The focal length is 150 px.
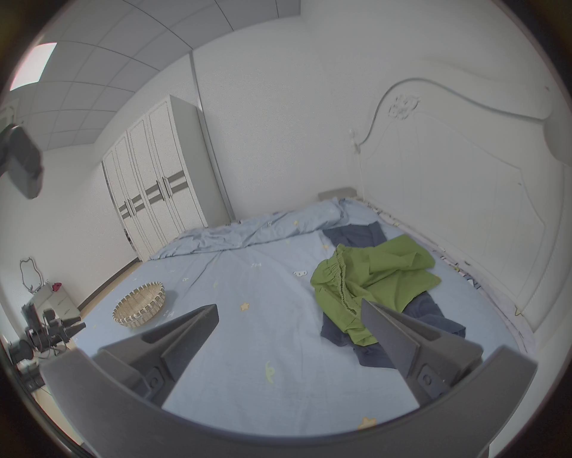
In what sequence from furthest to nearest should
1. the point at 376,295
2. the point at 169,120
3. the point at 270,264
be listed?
the point at 169,120, the point at 270,264, the point at 376,295

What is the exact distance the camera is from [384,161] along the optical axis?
73.1 cm

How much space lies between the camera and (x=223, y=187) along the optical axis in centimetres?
187.3

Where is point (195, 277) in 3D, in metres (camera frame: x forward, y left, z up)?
(0.696, 0.454, -0.241)

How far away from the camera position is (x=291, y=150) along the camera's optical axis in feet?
5.443

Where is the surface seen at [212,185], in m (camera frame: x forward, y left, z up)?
(1.742, 0.888, 0.544)

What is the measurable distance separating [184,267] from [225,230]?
432 millimetres

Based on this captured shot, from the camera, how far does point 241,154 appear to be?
5.627ft

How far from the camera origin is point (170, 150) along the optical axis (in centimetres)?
123.6

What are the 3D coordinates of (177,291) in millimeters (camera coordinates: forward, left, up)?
(608, 511, -293)

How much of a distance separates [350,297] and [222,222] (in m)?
1.794

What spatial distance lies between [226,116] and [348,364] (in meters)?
2.252

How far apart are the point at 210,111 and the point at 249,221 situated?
62.41 inches

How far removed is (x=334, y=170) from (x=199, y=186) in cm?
152.0

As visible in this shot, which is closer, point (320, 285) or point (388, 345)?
point (388, 345)

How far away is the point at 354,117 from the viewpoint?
91.5 centimetres

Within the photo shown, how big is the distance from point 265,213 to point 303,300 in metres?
1.609

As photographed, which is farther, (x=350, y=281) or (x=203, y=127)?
(x=203, y=127)

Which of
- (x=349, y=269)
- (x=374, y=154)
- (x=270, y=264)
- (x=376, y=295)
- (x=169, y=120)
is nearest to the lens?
(x=376, y=295)

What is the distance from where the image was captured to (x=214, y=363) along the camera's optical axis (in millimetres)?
292

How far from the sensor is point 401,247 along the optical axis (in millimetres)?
440

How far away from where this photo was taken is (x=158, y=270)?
0.876 metres

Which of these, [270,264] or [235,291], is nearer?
[235,291]
